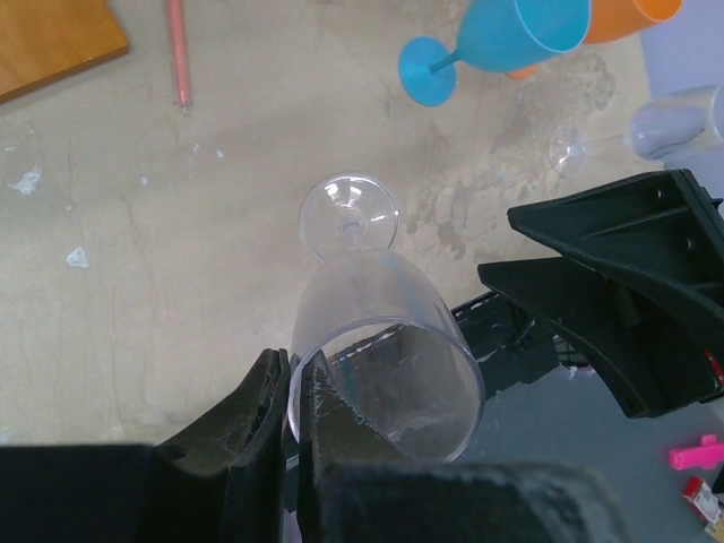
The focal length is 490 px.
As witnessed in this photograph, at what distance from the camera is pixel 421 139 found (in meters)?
0.539

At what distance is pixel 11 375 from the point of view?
361mm

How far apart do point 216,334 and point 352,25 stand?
336 millimetres

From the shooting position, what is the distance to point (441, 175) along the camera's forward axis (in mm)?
552

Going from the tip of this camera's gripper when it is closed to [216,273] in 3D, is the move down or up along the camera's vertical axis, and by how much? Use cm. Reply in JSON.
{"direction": "up", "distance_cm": 2.5}

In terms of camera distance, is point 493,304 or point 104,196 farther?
point 493,304

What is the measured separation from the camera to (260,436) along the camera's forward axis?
3.11 inches

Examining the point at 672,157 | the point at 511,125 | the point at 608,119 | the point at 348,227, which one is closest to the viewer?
the point at 348,227

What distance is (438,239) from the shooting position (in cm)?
55.3

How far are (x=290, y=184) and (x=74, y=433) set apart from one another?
0.291 meters

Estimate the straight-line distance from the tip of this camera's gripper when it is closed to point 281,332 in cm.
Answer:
32.9

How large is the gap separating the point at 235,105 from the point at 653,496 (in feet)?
2.596

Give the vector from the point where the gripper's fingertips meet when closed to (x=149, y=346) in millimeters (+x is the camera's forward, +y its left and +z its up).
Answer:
(264, 166, -39)

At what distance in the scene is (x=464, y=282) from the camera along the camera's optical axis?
57.3 centimetres

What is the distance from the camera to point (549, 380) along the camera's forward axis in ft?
2.072

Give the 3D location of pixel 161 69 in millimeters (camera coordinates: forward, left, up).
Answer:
(408, 174, 175)

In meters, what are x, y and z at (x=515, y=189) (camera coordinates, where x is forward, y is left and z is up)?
(0.606, -0.184, 0.099)

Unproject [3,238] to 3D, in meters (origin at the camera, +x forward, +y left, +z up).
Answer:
(0.356, 0.280, 0.026)

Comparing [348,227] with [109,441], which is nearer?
[348,227]

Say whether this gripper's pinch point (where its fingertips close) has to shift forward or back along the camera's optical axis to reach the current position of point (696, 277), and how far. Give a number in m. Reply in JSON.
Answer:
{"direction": "forward", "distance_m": 0.091}

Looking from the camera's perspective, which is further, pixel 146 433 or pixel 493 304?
pixel 493 304

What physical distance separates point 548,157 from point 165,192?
465 millimetres

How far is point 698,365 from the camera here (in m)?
0.255

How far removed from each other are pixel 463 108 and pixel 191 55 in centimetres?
30.2

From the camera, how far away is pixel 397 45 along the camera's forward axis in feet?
1.707

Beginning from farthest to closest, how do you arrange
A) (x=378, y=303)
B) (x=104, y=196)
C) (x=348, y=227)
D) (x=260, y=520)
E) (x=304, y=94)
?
(x=304, y=94)
(x=104, y=196)
(x=348, y=227)
(x=378, y=303)
(x=260, y=520)

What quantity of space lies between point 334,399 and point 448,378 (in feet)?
0.209
